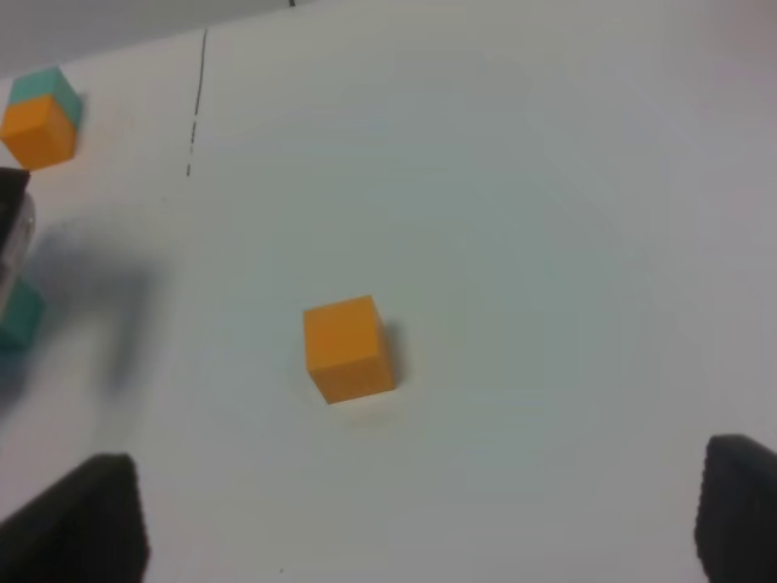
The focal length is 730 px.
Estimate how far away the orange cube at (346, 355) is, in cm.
40.3
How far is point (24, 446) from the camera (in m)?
0.431
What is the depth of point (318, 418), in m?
0.405
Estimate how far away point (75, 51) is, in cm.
72.7
